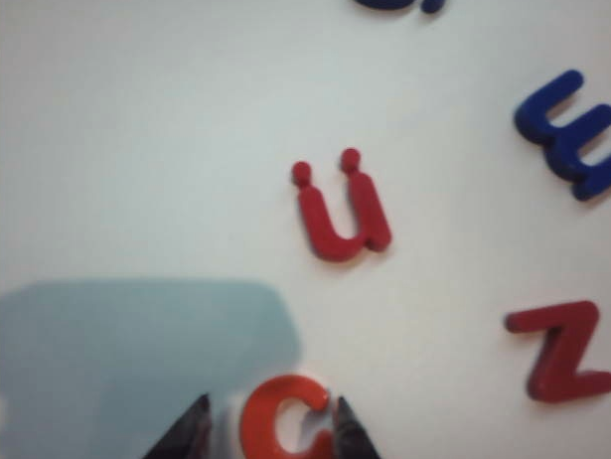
Question: Compute the depth of point (386,421) in camera coordinates. Tell me briefly.
Answer: From the viewpoint of this photo, point (386,421) is 11 centimeters away.

Question: Compute the depth of point (266,209) in camera coordinates. Tell me briefly.
Answer: From the viewpoint of this photo, point (266,209) is 12 centimeters away.

Question: Compute the depth of point (426,179) in camera coordinates. Tell me briefly.
Answer: From the viewpoint of this photo, point (426,179) is 13 centimeters away.

Question: Compute the depth of point (417,137) in camera coordinates. Tell me briefly.
Answer: From the viewpoint of this photo, point (417,137) is 13 centimeters away.

Question: Compute the depth of point (340,364) in camera coordinates. Tell me briefly.
Answer: From the viewpoint of this photo, point (340,364) is 11 centimeters away.

